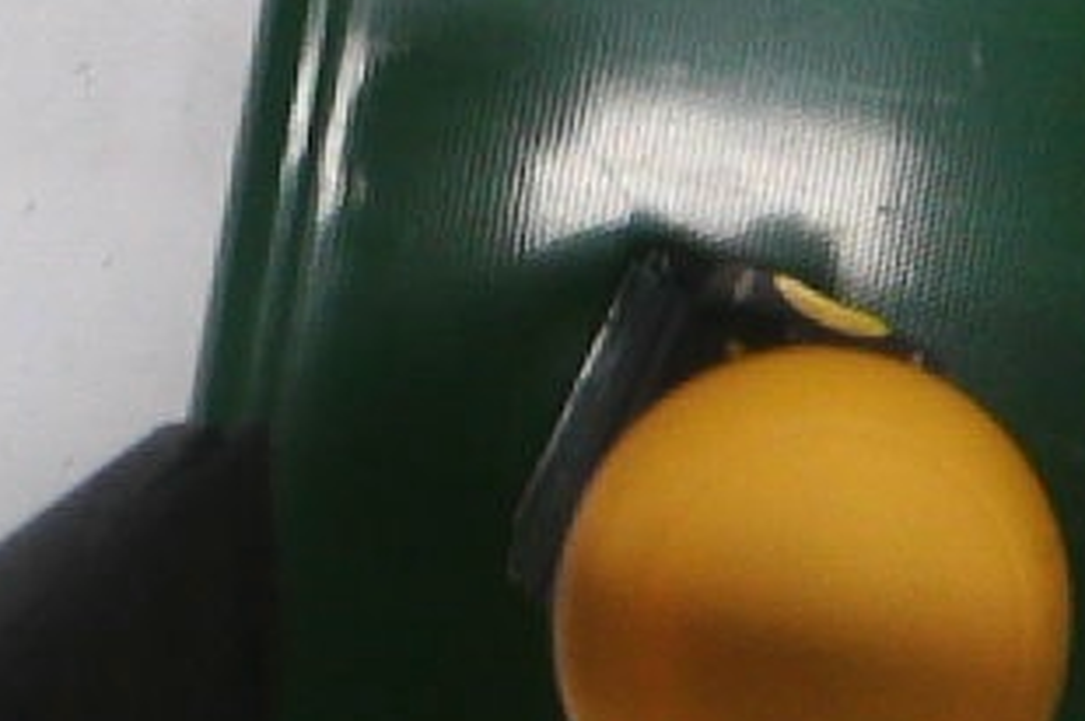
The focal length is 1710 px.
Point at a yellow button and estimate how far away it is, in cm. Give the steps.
Location: (810, 610)
Edges: (554, 619), (1069, 619)
Span in pixels = 1069 - 554 = 515 px
Physical span: about 4.2 cm
Distance = focal length * physical span / span in pixels = 1710 * 4.2 / 515 = 13.9 cm
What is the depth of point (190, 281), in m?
0.254
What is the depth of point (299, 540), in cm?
19.0
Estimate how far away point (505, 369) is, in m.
0.194
